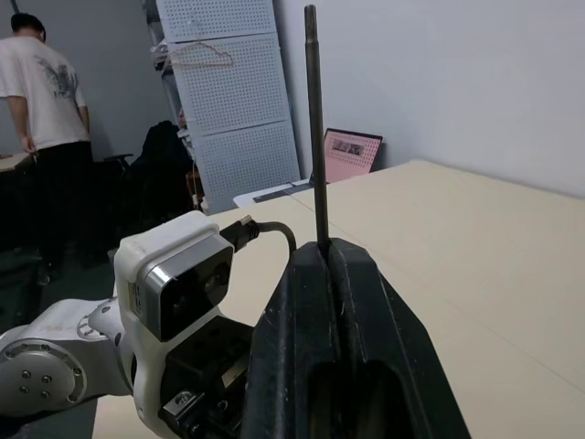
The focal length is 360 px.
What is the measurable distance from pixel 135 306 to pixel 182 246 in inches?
1.17

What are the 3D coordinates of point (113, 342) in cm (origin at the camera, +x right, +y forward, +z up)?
(-9.6, 19.8, -6.8)

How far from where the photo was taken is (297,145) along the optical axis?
1423 mm

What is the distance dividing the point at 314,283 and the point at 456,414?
0.105 ft

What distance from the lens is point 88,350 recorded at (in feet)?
0.660

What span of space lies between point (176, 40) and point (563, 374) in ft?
4.122

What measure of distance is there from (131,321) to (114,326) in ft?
0.220

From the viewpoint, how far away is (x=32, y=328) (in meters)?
0.214

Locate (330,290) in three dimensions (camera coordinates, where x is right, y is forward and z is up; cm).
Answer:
(0.8, 7.1, -1.4)

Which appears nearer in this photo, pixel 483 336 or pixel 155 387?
pixel 155 387

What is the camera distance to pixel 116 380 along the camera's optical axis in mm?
208

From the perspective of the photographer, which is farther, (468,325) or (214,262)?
(468,325)

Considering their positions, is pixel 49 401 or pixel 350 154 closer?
pixel 49 401

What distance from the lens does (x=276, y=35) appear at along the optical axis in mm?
1267

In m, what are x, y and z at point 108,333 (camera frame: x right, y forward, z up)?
(-0.102, 0.202, -0.065)

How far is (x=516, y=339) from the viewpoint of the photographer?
33.2 cm

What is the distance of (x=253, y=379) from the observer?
5.9cm

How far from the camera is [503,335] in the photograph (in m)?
0.339

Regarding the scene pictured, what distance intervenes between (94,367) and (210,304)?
0.094 metres

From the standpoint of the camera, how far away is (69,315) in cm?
22.2

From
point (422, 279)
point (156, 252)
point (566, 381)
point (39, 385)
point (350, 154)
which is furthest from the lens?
point (350, 154)

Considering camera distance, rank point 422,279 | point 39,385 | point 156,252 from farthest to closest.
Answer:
point 422,279 → point 39,385 → point 156,252
